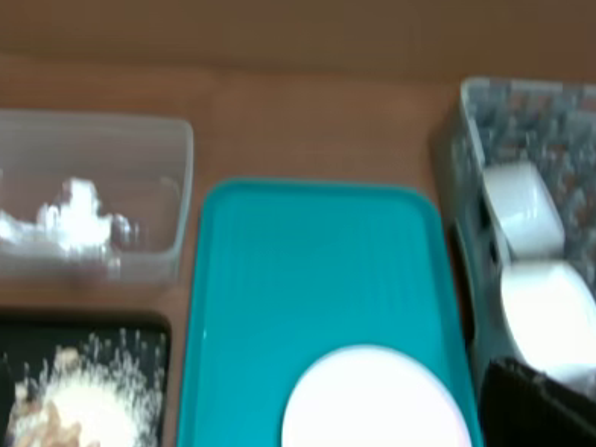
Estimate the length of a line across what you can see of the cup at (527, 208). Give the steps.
Actual size ≈ 5.9 cm
Opposite edges: (496, 223), (550, 198)
Size in the image = √((550 − 496)² + (223 − 198)²) = 60 px
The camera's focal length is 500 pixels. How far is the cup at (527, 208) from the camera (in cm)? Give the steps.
Depth = focal length × actual size / size in the image = 500 × 5.9 / 60 = 49.2 cm
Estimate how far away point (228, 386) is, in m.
0.52
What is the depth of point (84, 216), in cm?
55.0
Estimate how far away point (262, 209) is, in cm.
64.4
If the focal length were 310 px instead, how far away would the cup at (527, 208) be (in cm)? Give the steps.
Depth = focal length × actual size / size in the image = 310 × 5.9 / 60 = 30.5 cm
